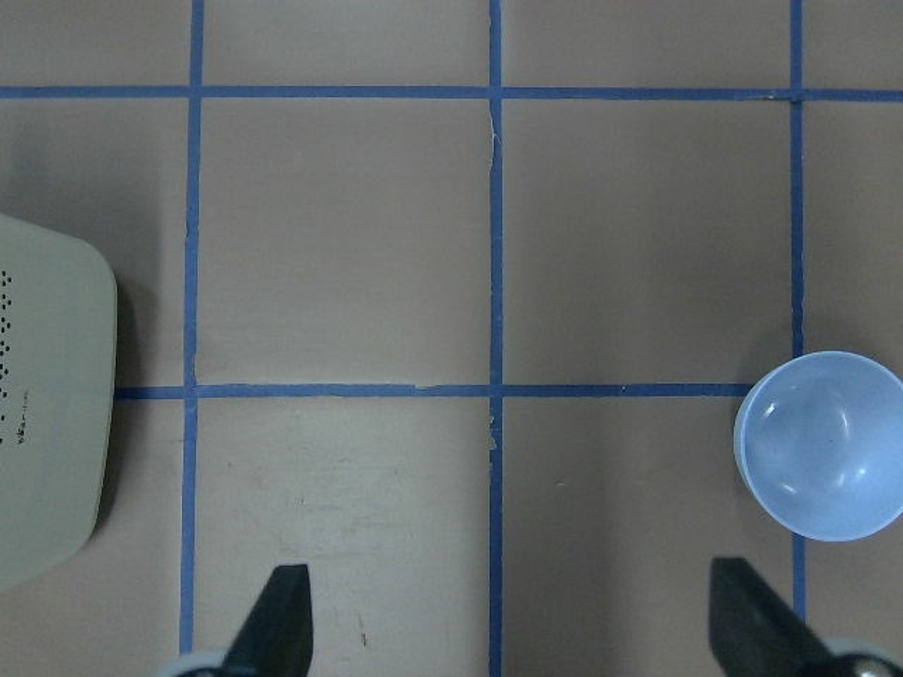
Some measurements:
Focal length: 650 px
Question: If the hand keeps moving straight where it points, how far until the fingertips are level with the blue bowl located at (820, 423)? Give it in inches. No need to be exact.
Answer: 14 inches.

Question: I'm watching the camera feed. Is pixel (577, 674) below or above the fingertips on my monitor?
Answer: Below.

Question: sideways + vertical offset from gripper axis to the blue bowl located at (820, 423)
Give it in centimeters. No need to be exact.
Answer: Right: 27 centimeters, down: 5 centimeters.

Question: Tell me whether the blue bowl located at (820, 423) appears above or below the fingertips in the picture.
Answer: Above.

